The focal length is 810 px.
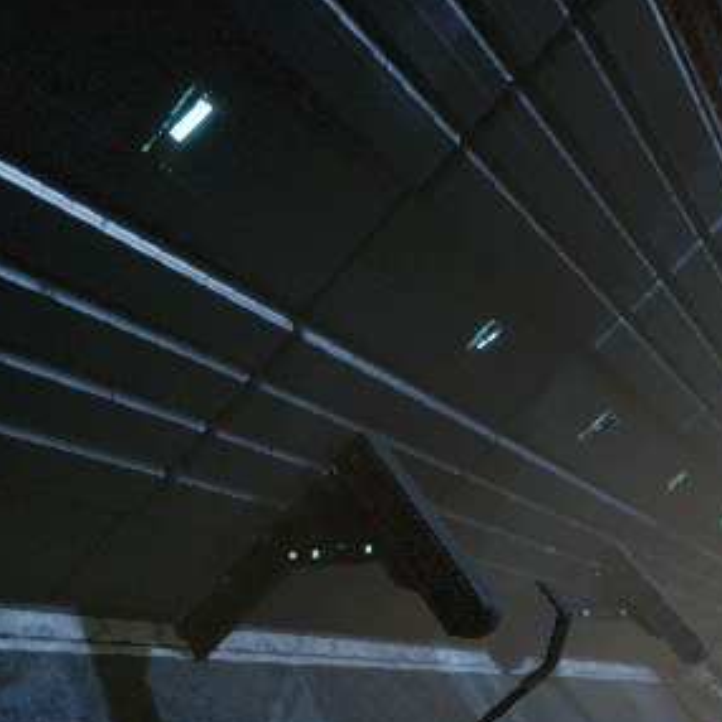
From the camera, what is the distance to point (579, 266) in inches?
529

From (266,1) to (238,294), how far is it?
3.46m

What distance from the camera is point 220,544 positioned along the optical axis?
13444mm

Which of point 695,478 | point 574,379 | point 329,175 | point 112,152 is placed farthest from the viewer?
point 695,478

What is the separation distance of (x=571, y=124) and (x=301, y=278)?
414cm

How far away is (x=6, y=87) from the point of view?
7.32 m

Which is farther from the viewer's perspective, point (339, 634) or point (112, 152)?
point (339, 634)

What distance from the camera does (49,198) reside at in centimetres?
796

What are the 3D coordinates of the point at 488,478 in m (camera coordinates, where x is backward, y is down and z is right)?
(-16.64, 2.46, 2.63)

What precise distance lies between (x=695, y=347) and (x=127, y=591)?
480 inches

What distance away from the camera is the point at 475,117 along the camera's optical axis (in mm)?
9992

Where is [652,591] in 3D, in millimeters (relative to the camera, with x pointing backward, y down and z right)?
(-21067, 6110, 7663)

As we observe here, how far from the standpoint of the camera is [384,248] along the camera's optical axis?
10952 mm

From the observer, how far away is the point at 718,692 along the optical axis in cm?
3589

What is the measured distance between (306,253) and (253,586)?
6.18 meters

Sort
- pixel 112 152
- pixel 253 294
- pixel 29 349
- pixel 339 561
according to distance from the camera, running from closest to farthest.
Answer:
pixel 112 152, pixel 29 349, pixel 253 294, pixel 339 561

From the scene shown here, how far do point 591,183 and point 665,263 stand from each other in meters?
2.94

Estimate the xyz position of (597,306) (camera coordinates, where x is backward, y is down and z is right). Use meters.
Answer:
(-14.08, -0.91, 4.08)

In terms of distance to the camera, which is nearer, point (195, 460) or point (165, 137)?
point (165, 137)

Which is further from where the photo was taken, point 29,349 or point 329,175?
point 329,175

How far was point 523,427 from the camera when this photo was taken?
1600 centimetres

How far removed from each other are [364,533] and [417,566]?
3.72 feet

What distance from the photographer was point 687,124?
12.1 m
